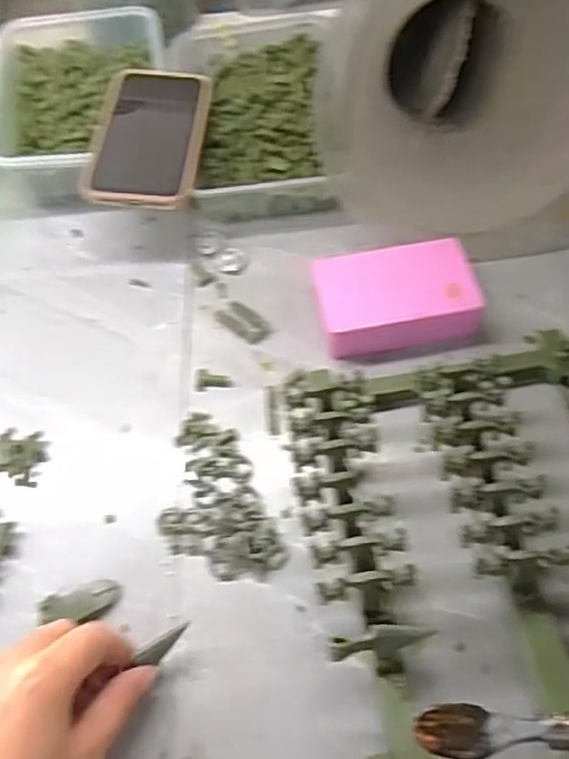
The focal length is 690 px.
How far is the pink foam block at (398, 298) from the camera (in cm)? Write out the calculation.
Edge pixels: (318, 312), (478, 283)
True span parallel to the image plane ~ 11.6 cm
Span in pixels = sqrt((478 - 318)**2 + (312 - 283)**2) = 163 px
Depth = focal length * true span / span in pixels = 690 * 11.6 / 163 = 49.1 cm
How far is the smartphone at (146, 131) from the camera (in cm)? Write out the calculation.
Edge pixels: (148, 70), (148, 207)
True span parallel to the image plane ~ 10.8 cm
Span in pixels = 207 - 70 = 137 px
Depth = focal length * true span / span in pixels = 690 * 10.8 / 137 = 54.4 cm
